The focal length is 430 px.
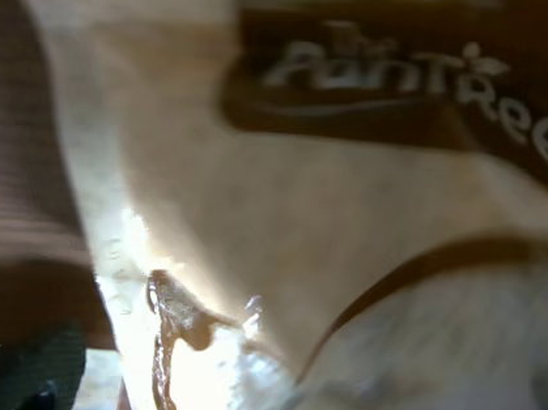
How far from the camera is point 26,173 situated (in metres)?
0.11

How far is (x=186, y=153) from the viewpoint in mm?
100

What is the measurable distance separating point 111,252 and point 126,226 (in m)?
0.01

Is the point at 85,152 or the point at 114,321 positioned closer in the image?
the point at 85,152

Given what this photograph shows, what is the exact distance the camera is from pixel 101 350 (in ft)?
0.43

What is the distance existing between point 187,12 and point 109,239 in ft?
0.20

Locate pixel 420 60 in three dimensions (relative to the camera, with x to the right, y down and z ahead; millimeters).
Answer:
(34, -34, 98)

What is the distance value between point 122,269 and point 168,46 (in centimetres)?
5.9

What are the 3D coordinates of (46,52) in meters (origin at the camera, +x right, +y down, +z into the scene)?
(-0.052, -0.034, 0.095)

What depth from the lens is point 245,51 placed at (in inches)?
3.84

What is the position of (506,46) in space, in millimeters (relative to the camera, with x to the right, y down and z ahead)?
(56, -38, 100)

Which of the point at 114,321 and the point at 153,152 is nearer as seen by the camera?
the point at 153,152

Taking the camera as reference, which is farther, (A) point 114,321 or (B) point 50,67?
(A) point 114,321

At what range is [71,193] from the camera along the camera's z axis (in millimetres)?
110

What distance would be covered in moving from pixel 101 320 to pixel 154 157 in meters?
0.06

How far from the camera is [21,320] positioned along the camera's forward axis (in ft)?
0.42

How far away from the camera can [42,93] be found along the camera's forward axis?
9.9cm

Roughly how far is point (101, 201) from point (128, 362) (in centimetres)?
5.1

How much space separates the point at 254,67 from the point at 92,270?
0.07 metres

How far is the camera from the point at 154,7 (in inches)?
3.65

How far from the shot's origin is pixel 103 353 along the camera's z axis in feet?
0.43
